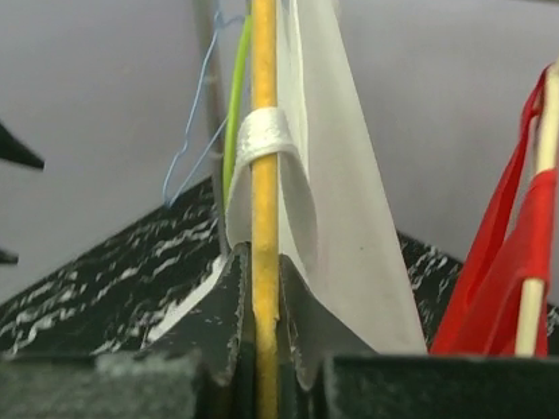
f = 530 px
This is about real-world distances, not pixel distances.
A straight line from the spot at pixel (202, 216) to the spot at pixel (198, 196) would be 7.1 cm long.
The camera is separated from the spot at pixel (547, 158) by 36.4 cm.
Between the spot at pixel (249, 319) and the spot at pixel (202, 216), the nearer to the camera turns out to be the spot at pixel (249, 319).
